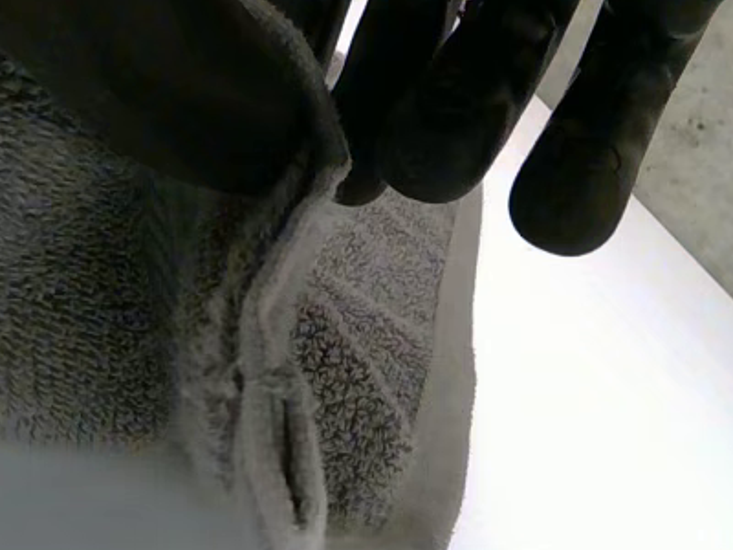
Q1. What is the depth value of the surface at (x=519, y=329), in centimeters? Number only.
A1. 34.0

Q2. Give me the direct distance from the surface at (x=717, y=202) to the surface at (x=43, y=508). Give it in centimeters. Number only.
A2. 59.9

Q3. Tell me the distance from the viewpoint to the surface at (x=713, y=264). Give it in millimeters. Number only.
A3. 622

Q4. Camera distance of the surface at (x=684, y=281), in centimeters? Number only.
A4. 56.2

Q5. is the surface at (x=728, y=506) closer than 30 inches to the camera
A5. Yes

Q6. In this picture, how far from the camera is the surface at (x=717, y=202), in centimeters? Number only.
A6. 61.2

